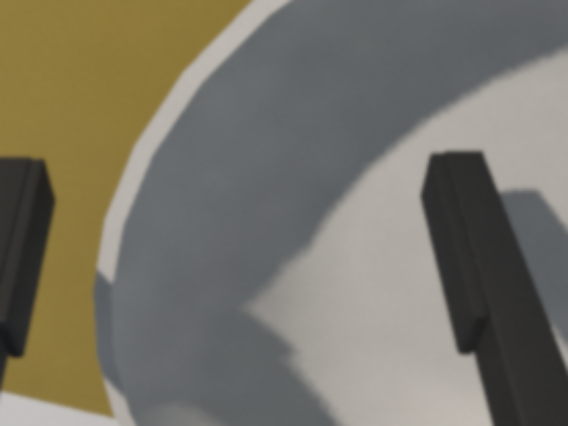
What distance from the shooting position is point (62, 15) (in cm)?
13.5

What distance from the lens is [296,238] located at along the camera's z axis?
15.7 centimetres

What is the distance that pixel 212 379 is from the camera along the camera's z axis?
0.159 metres

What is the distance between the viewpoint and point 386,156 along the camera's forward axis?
0.148m

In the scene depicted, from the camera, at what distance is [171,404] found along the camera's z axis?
0.152m
